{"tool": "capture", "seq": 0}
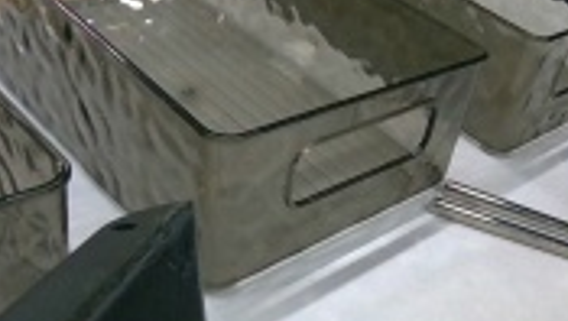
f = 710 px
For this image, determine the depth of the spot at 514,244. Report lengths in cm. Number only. 32.9
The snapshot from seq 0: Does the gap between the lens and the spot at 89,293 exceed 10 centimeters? no
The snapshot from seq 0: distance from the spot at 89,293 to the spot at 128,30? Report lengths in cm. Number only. 39.2
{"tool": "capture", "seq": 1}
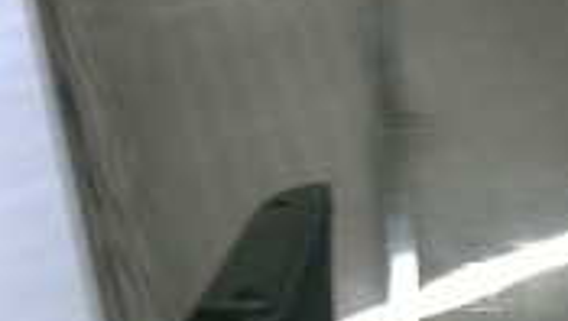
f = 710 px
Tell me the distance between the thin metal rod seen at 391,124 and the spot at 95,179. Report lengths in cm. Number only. 9.4
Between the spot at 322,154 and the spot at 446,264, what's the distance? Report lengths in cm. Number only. 5.0
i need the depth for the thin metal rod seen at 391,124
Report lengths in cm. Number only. 21.4
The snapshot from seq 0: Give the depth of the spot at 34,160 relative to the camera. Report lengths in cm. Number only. 23.6
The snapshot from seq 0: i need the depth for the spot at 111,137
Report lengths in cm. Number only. 30.3
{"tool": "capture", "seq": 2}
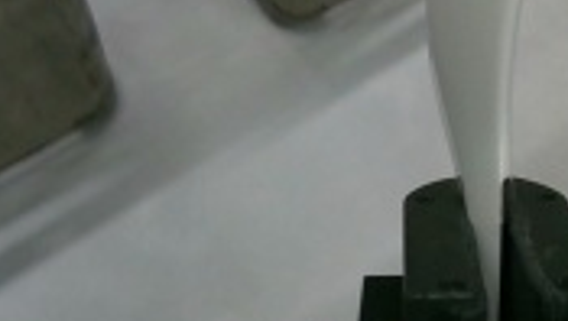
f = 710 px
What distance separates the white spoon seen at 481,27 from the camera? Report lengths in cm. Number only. 9.4
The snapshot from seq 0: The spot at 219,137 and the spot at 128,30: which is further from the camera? spot at 128,30
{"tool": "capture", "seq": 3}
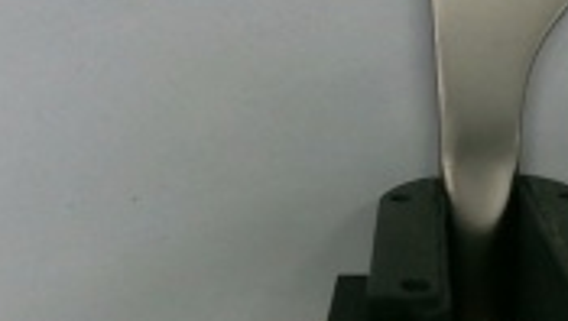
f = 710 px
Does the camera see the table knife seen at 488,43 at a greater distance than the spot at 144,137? no
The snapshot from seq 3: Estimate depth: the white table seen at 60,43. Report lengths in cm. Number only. 11.0
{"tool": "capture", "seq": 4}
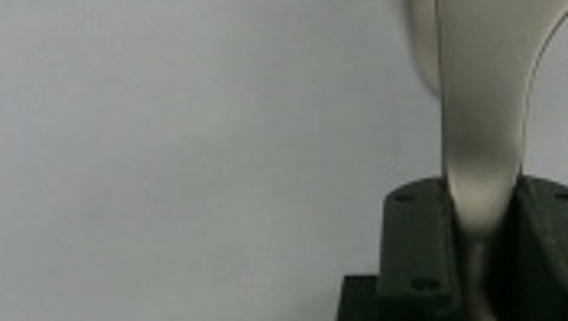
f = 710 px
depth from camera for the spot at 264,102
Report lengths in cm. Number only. 14.1
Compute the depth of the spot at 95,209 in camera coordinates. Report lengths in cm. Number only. 14.3
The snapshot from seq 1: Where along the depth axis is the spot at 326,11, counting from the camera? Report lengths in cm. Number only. 23.6
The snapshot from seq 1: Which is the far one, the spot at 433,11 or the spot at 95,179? spot at 433,11
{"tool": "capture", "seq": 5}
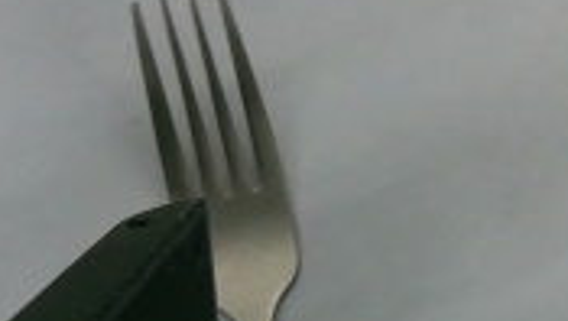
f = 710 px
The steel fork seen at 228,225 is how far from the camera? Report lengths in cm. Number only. 14.9
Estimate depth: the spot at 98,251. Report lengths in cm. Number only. 8.7
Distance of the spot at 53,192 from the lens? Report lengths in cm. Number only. 15.4
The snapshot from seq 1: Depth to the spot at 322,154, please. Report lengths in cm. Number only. 21.3
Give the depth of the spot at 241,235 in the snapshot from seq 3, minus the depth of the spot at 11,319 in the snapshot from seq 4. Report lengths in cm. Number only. -3.3
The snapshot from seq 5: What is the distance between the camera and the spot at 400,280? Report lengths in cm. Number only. 14.4
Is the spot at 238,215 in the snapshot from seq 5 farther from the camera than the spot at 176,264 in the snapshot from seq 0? yes
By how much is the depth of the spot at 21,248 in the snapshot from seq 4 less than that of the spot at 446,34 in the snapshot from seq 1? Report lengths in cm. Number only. 8.4
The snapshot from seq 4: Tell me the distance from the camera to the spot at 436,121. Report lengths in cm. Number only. 13.8
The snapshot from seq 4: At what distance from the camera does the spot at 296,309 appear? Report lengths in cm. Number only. 13.9
